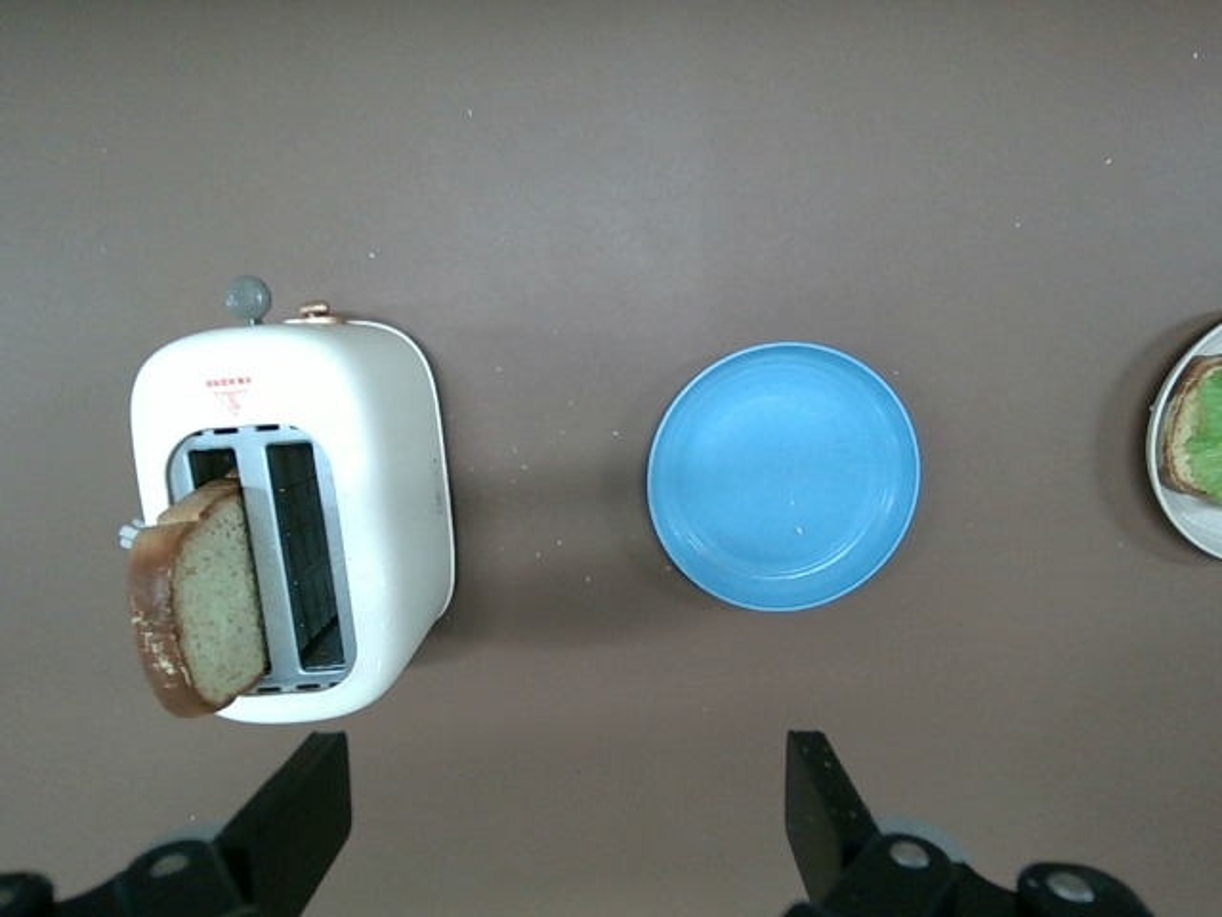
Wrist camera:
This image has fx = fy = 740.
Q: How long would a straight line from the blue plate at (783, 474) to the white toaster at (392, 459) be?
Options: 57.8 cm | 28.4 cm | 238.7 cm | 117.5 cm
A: 28.4 cm
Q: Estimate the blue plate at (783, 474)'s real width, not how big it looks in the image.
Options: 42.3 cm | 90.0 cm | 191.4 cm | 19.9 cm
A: 19.9 cm
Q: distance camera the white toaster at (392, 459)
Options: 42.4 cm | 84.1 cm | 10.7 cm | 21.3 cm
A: 42.4 cm
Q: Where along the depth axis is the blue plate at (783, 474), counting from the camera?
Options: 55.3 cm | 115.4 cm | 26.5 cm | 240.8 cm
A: 55.3 cm
